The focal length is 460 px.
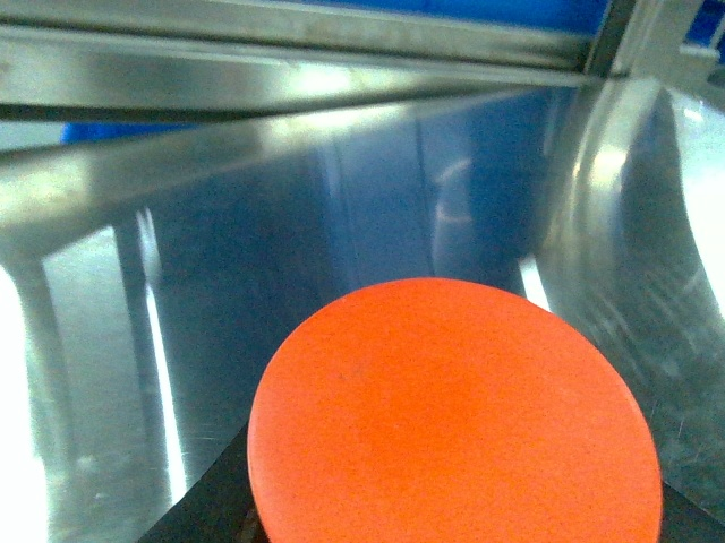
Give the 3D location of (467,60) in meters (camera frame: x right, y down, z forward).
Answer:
(0.093, -0.213, 0.434)

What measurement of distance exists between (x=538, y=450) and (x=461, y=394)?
12mm

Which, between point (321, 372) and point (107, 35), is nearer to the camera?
point (321, 372)

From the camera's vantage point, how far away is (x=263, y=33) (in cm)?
35.0

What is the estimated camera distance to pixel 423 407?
0.197 feet

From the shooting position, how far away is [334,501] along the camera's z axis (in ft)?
0.186

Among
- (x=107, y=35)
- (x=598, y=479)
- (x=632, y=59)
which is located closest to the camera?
(x=598, y=479)

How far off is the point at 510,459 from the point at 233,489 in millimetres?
38

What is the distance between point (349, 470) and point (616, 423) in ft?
0.120

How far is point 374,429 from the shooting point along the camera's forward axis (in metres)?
0.060

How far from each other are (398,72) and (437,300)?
37.8 centimetres

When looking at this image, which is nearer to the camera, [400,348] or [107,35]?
[400,348]

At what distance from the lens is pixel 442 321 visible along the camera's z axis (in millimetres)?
66

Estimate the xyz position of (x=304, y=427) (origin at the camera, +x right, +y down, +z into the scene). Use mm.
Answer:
(-9, 20, 61)

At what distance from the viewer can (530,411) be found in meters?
0.060

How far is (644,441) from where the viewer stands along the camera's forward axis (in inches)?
2.38

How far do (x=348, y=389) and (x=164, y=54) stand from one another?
0.342 m

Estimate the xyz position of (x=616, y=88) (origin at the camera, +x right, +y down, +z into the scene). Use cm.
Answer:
(25.1, -19.7, 45.9)

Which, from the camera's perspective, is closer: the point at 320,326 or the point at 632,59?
the point at 320,326

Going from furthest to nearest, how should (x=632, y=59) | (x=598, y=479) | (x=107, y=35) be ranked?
(x=632, y=59)
(x=107, y=35)
(x=598, y=479)

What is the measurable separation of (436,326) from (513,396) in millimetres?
14

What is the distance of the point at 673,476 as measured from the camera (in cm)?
18.4

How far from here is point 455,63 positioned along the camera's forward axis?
1.398 ft
